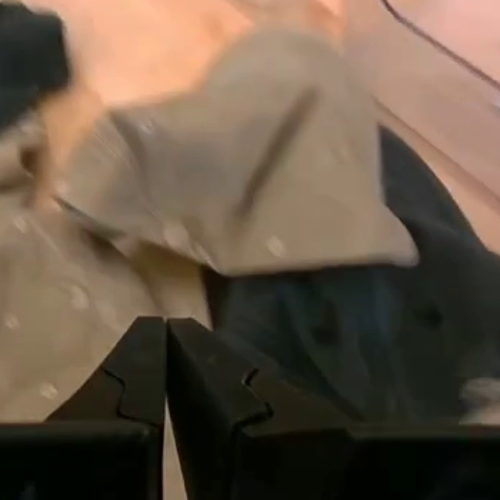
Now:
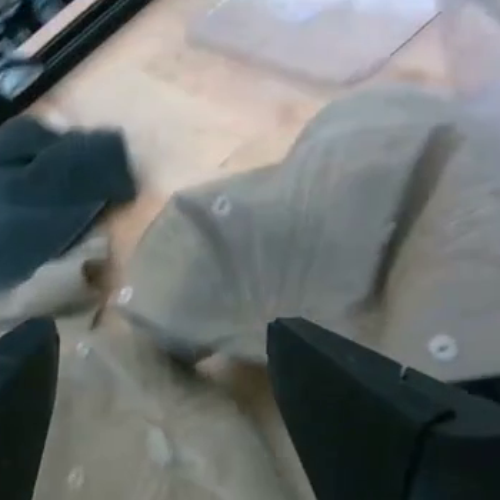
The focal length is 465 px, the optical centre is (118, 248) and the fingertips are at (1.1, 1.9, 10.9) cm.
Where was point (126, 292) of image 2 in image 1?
[63, 185]
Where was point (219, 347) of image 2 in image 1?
[130, 232]
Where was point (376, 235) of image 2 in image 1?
[253, 160]
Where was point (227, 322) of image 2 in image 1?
[139, 215]
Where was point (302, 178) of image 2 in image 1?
[209, 112]
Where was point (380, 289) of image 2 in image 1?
[249, 200]
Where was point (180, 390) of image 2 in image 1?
[97, 262]
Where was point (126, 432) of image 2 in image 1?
[55, 293]
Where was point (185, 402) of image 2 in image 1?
[100, 271]
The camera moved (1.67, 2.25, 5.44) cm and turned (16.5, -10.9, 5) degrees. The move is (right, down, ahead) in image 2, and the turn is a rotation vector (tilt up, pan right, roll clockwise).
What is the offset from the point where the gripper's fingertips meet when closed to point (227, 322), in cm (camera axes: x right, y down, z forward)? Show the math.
Match in image 1: (139, 215)
Lens distortion: small
Corrected for the turn = (139, 215) rotated by (-16.5, 10.9, -5) degrees = (234, 346)
Parallax in y = 346 - 322 = 24 px
Pixels from centre = 346 - 248 = 98 px
Depth = (focal length * move down - pixels from centre * move ahead) / parallax = (465 * 2.25 - 98 * 5.44) / 24 = (1046.25 - 533.12) / 24 = 513.13 / 24 = 21.4 cm
Right of the camera = (x - centre x) * depth / focal length = (227 - 118) * 21.4 / 465 = 5.0 cm
Down from the camera = (y - centre y) * depth / focal length = (322 - 248) * 21.4 / 465 = 3.4 cm
From the fingertips = (right, down, depth) - fingertips = (5.0, 3.4, 21.4) - (1.1, 1.9, 10.9) = (3.9, 1.5, 10.5) cm
Between the fingers? no
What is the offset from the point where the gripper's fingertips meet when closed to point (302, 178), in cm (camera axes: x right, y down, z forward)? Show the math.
Match in image 1: (209, 112)
Lens distortion: small
Corrected for the turn = (209, 112) rotated by (-16.5, 10.9, -5) degrees = (293, 235)
Parallax in y = 235 - 178 = 57 px
Pixels from centre = 235 - 248 = -13 px
Depth = (focal length * move down - pixels from centre * move ahead) / parallax = (465 * 2.25 - (-13) * 5.44) / 57 = (1046.25 - (-70.72)) / 57 = 1116.97 / 57 = 19.6 cm
Right of the camera = (x - centre x) * depth / focal length = (302 - 118) * 19.6 / 465 = 7.8 cm
Down from the camera = (y - centre y) * depth / focal length = (178 - 248) * 19.6 / 465 = -3.0 cm
From the fingertips = (right, down, depth) - fingertips = (7.8, -3.0, 19.6) - (1.1, 1.9, 10.9) = (6.7, -4.9, 8.7) cm
Between the fingers? no
